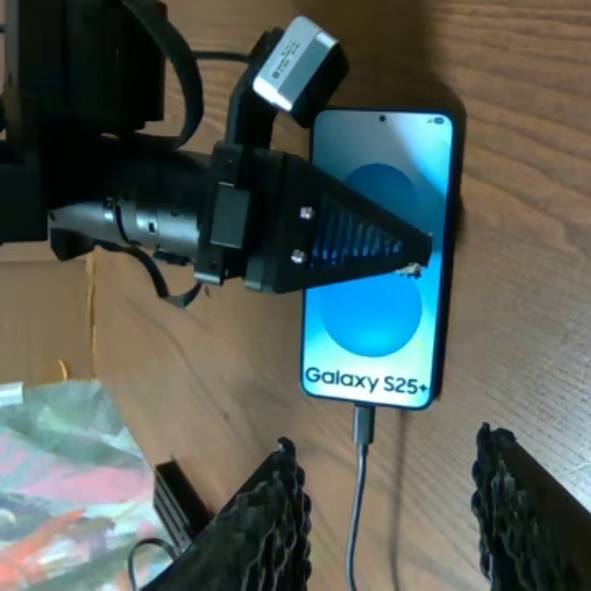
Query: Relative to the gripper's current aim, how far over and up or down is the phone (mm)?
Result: 6 mm to the right and 24 mm up
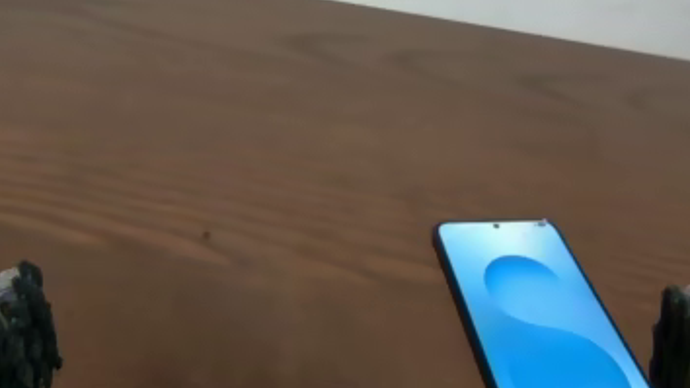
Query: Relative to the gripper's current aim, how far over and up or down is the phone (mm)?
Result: 91 mm to the right and 159 mm down
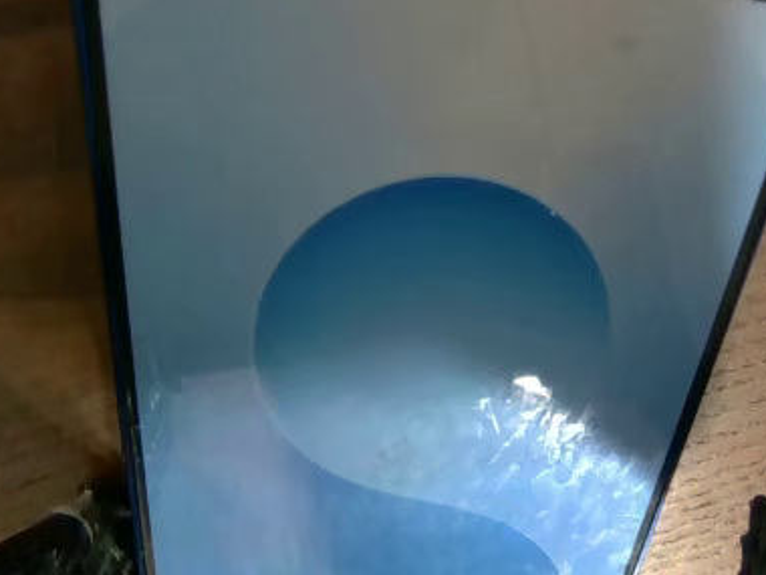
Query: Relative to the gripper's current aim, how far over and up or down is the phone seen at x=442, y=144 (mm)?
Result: 1 mm to the right and 57 mm up
